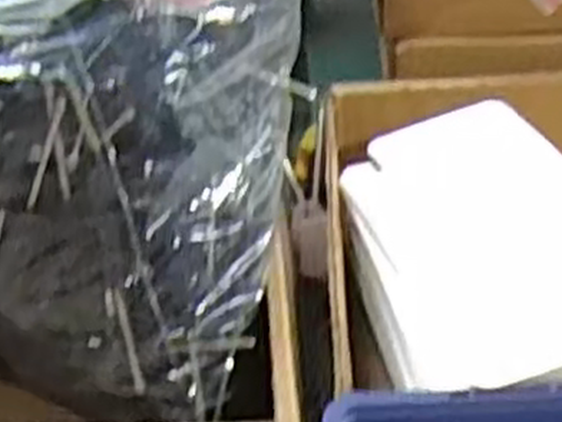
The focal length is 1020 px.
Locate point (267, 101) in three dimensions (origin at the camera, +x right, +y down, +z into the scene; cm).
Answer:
(-0.5, -4.2, 39.2)

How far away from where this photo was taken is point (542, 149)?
448 mm

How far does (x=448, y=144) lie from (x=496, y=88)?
0.06m

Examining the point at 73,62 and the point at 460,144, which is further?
the point at 460,144

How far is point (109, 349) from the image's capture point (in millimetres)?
371

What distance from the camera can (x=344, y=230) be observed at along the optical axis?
44.7cm

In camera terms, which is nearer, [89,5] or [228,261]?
[89,5]

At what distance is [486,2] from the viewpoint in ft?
1.78

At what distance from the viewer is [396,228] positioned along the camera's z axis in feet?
1.40

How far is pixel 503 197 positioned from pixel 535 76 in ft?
0.36

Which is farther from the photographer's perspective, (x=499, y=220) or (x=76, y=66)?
(x=499, y=220)

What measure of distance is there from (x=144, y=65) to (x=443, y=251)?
0.14m

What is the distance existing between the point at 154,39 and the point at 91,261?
0.262 feet

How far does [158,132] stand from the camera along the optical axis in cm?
35.2

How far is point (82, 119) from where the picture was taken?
336 millimetres

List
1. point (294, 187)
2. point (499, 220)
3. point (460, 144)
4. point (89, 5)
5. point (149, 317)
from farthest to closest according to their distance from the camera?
point (294, 187) > point (460, 144) > point (499, 220) > point (149, 317) > point (89, 5)

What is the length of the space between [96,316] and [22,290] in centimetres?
2.8

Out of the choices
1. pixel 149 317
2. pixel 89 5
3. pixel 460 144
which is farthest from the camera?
pixel 460 144

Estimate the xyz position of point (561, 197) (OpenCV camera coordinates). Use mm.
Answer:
(115, -6, 422)

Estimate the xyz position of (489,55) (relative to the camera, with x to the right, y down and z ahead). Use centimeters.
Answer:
(11.4, -8.5, 55.4)

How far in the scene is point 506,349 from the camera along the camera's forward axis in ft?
1.20

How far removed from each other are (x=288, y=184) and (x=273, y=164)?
0.13 metres

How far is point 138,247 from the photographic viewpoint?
35.6cm
